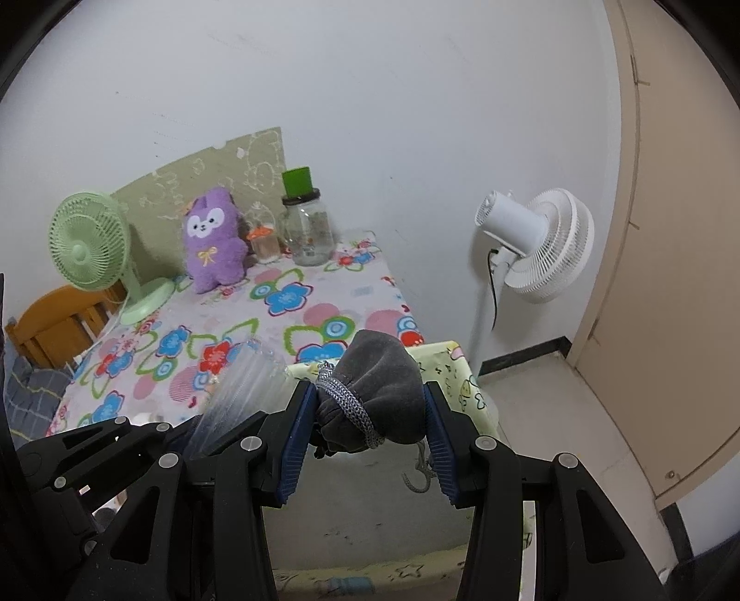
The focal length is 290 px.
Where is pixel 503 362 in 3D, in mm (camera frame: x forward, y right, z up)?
(1128, 587, -197)

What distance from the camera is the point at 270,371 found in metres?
0.138

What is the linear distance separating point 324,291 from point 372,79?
0.471 meters

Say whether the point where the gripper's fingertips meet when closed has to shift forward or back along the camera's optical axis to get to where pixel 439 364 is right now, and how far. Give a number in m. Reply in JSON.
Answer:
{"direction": "forward", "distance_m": 0.083}

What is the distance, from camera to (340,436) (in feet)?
0.366

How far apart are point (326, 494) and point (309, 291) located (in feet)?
1.086

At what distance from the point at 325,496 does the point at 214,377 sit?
0.733 ft

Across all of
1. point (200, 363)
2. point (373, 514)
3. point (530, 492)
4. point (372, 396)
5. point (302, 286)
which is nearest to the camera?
point (530, 492)

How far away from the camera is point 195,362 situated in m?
0.362

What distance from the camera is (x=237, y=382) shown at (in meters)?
0.123

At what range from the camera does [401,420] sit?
0.108 meters

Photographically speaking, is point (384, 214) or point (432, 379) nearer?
point (432, 379)

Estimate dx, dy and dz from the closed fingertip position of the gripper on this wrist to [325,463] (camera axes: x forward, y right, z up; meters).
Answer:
(0.098, -0.039, -0.094)

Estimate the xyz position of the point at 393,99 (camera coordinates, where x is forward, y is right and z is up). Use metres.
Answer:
(0.486, 0.055, 0.472)

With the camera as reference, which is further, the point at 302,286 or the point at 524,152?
the point at 524,152

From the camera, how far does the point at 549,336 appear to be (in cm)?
108.1

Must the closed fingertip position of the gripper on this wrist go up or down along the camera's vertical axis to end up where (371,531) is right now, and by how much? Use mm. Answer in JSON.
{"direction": "down", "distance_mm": 131}

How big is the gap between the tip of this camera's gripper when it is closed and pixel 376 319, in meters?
0.265

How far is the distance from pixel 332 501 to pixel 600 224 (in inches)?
44.87

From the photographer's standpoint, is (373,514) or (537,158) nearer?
(373,514)

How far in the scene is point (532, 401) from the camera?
101.5 cm

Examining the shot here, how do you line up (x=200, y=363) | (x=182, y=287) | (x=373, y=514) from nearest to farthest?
(x=373, y=514), (x=200, y=363), (x=182, y=287)

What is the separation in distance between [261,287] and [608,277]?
1145 mm

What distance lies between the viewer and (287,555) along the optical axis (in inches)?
6.28

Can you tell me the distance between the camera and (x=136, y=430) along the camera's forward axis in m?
0.097

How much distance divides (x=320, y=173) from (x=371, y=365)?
0.568 metres

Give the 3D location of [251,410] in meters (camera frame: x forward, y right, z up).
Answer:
(0.126, -0.057, -0.046)
